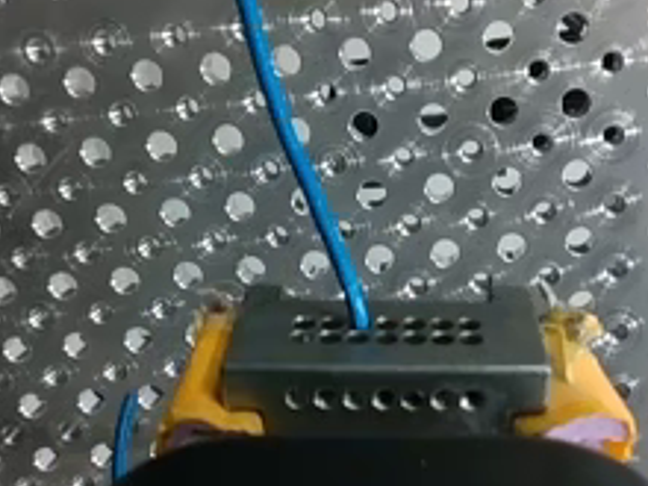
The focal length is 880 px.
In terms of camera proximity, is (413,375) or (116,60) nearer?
(413,375)

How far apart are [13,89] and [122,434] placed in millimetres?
113

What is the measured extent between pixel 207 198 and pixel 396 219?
0.06 metres

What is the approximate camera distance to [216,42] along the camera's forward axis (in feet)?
0.84

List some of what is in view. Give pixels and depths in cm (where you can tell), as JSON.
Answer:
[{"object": "connector", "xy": [372, 349], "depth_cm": 11.8}, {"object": "blue cable", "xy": [307, 181]}]

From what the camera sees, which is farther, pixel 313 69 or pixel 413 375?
pixel 313 69

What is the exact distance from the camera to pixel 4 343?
29.4 centimetres

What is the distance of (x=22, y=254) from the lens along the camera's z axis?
0.28 metres

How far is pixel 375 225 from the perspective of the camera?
0.27m

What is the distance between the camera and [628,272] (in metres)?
0.26

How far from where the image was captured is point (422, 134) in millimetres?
257

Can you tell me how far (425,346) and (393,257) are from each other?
152 millimetres

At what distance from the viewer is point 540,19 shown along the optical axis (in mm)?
244

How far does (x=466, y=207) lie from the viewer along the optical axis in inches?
10.30

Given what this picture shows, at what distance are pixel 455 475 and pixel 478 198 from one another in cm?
18.6

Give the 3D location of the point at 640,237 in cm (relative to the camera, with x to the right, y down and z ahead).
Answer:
(9.4, -0.2, 25.8)

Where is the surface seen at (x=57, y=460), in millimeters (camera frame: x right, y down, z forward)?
(-91, 75, 305)

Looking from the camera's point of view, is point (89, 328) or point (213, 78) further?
point (89, 328)
